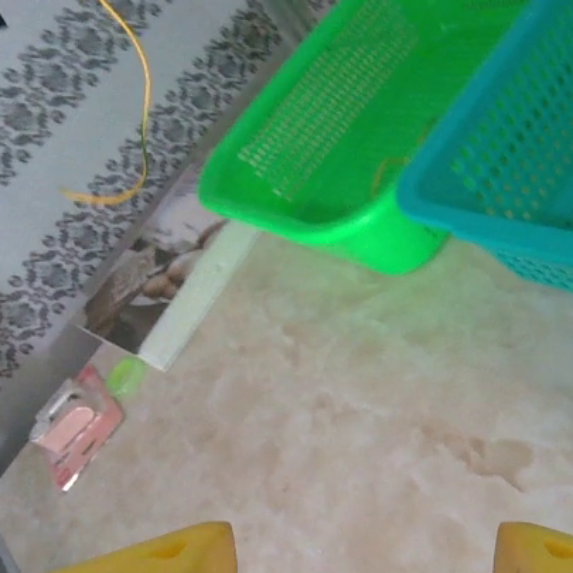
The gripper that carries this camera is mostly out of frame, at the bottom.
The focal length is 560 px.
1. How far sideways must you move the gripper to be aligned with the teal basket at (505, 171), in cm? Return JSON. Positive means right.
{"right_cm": 9.4}
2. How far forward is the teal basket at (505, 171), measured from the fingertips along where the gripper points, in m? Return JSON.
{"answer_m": 0.304}
